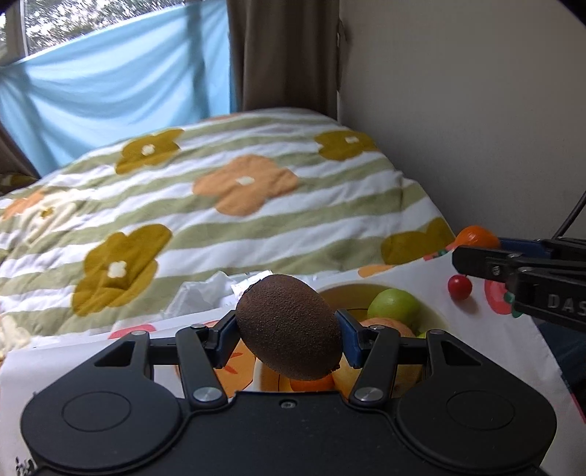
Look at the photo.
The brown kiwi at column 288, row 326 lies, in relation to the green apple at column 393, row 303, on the left side of it in the image.
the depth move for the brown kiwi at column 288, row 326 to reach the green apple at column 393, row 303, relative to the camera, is farther
